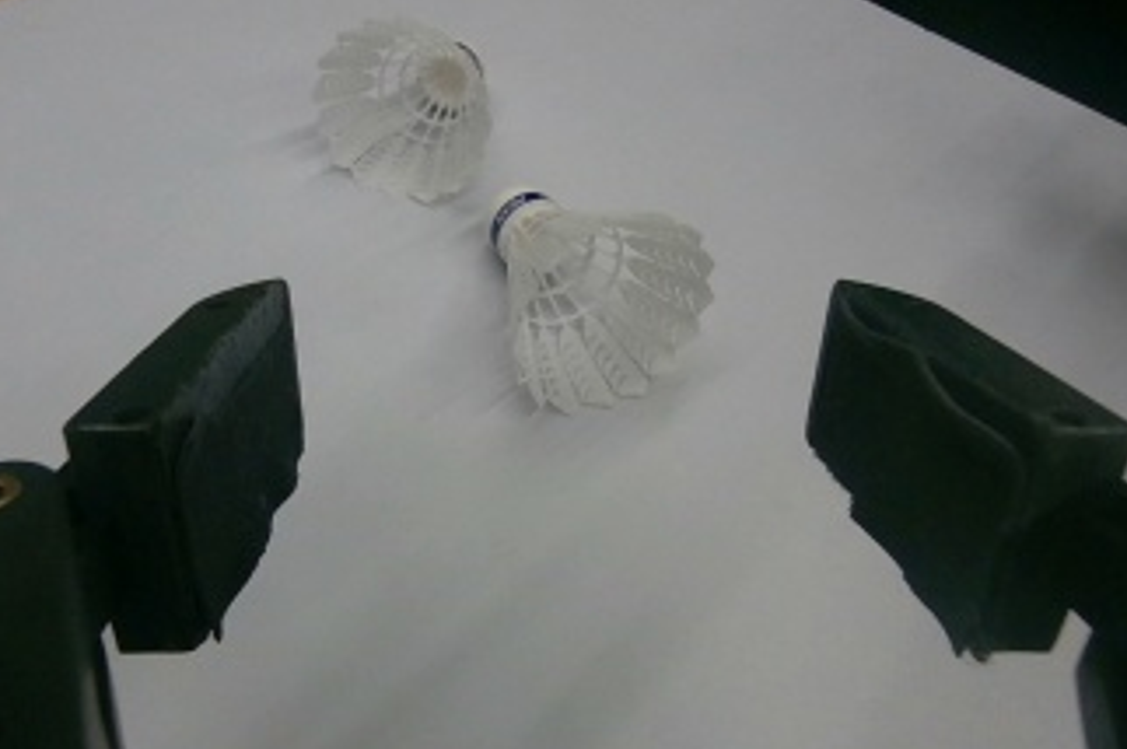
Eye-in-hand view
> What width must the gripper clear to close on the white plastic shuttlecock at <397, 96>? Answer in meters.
0.060 m.
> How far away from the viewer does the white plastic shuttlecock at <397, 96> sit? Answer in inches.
11.1 in.
